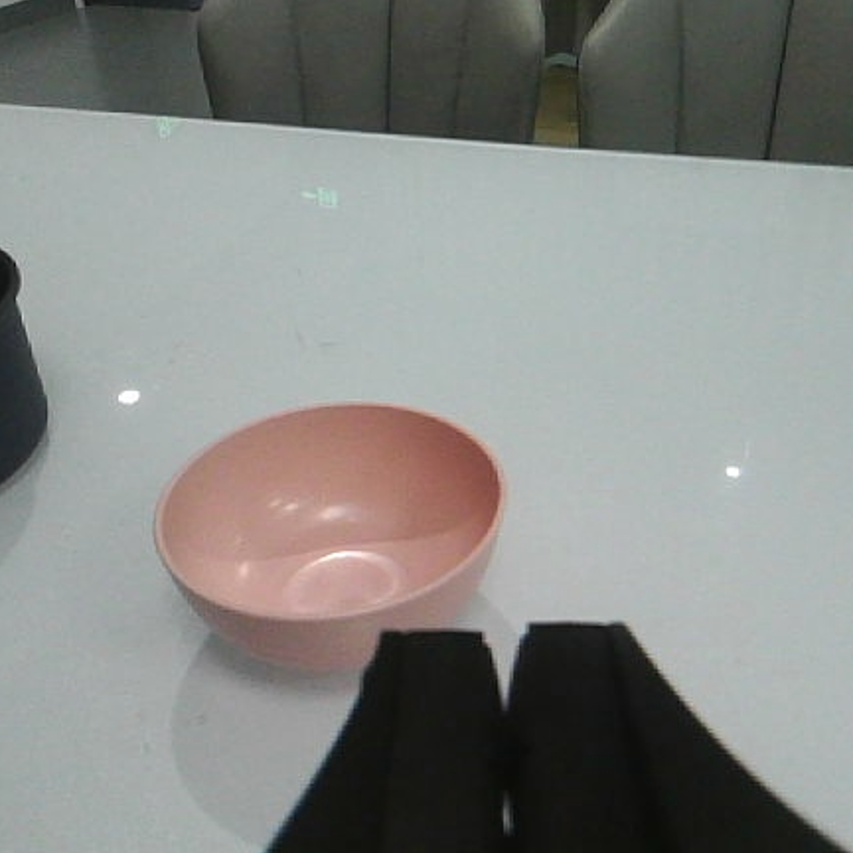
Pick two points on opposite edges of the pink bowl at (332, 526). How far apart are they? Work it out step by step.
Physical span: about 13.2 cm
Opposite edges: (190, 599), (490, 457)
Span in the image = sqrt((490 - 190)^2 + (599 - 457)^2) = 332 px
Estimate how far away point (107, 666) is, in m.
0.391
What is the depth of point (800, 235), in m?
0.740
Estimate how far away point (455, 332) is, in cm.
61.7
